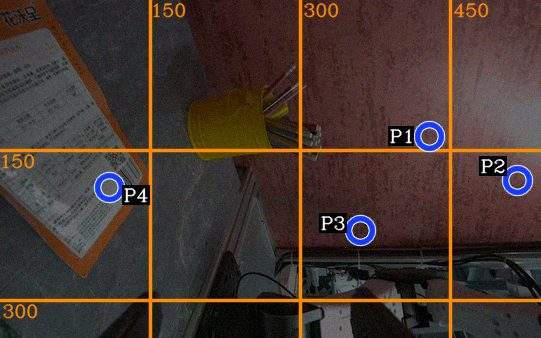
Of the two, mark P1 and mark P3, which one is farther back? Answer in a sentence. Seen from the camera, of mark P1 and mark P3 the further one is mark P3.
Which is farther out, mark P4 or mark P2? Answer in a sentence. When mark P4 and mark P2 are compared by camera distance, the farther is mark P2.
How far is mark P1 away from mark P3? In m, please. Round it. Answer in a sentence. Between mark P1 and mark P3, the distance is 0.27 m.
